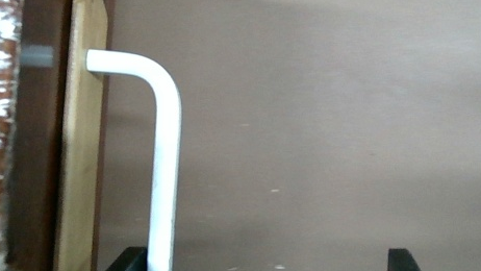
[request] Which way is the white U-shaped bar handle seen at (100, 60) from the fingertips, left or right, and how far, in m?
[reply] 0.053 m left.
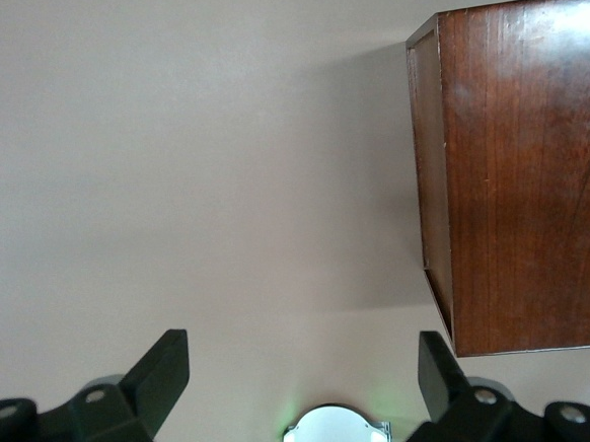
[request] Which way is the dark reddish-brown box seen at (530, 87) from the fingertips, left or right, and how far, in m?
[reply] 0.188 m right.
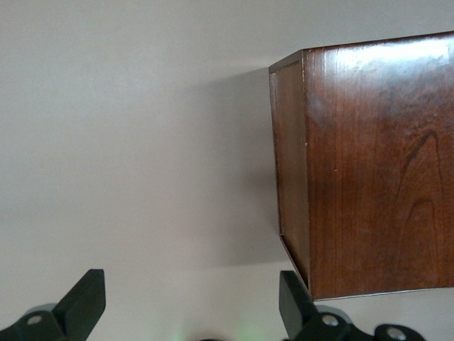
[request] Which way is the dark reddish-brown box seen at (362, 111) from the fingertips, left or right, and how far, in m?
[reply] 0.198 m right.
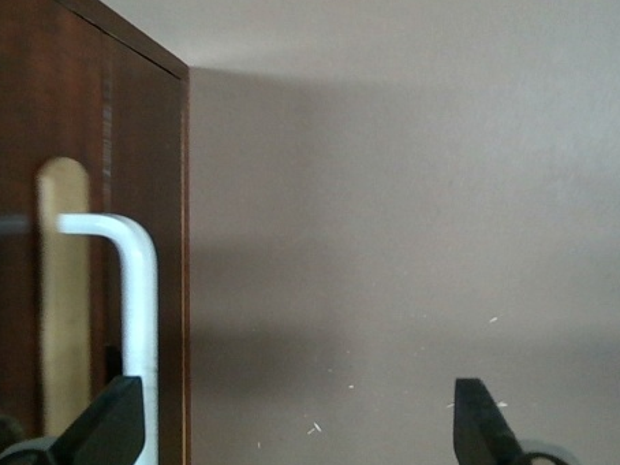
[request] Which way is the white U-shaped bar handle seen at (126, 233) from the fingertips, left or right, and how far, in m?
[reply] 0.062 m left.
